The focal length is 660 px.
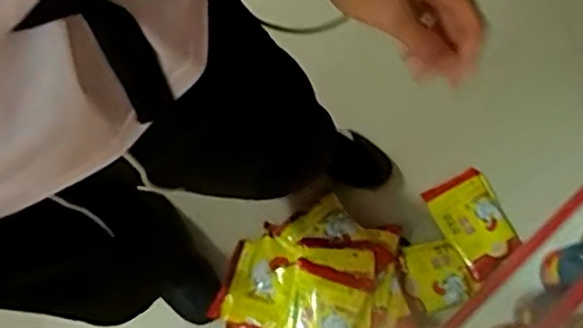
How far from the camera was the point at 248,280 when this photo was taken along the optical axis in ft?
4.404

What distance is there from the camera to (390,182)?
1.425m

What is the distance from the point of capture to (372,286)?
3.987 feet

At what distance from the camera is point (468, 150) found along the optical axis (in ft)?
6.992

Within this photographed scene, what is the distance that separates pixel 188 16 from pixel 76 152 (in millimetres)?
132

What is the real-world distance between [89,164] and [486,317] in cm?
92.2

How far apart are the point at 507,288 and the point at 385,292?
0.763 feet

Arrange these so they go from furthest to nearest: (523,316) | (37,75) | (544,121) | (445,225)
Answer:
(544,121), (445,225), (523,316), (37,75)

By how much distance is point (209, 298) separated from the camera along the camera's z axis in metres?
1.379

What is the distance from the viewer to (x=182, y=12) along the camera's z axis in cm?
51.4

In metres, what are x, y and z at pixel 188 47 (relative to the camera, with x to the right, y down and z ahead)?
(-0.079, -0.090, 0.516)

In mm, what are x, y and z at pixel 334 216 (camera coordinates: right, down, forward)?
(85, 102, 1309)

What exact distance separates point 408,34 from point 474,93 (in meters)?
1.828

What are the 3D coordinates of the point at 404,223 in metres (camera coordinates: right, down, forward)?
(0.242, 0.127, 1.412)

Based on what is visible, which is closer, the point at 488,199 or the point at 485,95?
the point at 488,199

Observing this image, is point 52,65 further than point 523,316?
No

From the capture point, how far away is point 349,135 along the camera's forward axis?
141.2cm

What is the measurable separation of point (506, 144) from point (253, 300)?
3.789ft

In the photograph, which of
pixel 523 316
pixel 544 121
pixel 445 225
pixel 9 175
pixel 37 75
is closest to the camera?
pixel 37 75

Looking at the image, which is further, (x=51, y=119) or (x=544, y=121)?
(x=544, y=121)

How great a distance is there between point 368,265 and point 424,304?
20.1cm

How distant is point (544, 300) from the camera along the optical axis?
114.0cm

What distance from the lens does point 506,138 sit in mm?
2102
